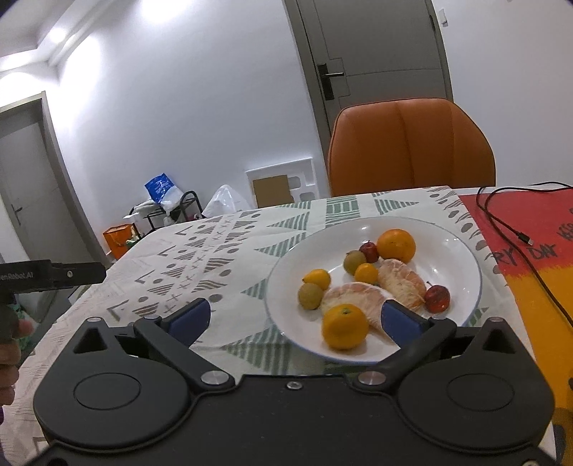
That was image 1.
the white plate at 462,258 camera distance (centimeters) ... 22.6
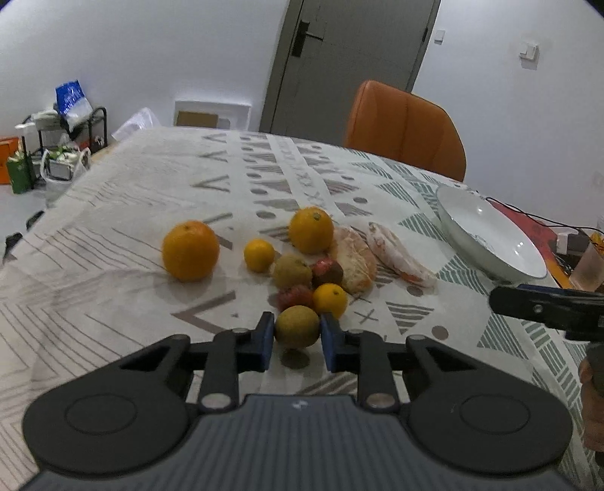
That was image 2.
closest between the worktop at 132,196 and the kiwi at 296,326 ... kiwi
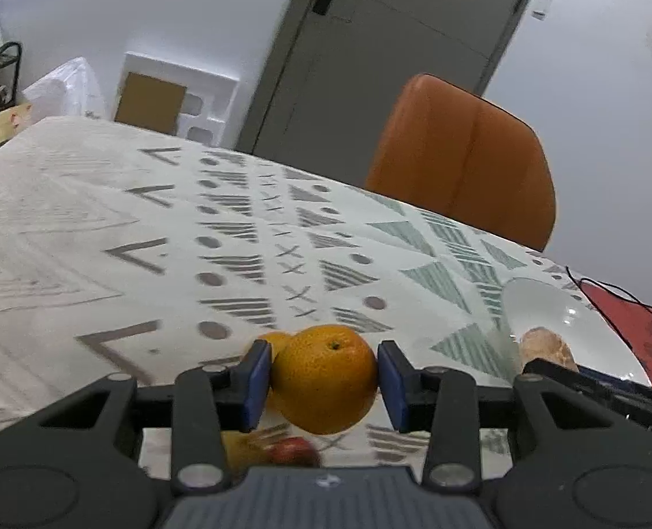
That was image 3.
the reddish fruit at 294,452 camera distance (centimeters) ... 18.0
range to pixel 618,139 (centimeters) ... 99.2
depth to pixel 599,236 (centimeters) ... 103.8
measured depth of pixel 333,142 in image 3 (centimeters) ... 171.6
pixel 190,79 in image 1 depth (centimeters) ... 150.9
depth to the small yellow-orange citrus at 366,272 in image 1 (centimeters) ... 26.2
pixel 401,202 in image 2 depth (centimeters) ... 36.6
